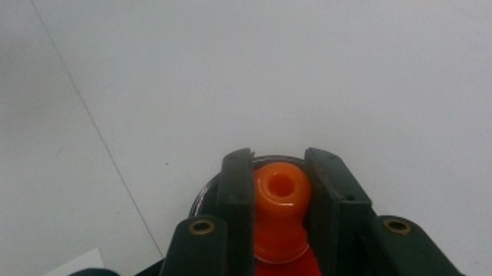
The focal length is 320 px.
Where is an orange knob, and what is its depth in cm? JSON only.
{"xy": [282, 183], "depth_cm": 9.6}
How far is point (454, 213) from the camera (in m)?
0.136
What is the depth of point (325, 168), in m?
0.090
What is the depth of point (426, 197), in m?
0.141
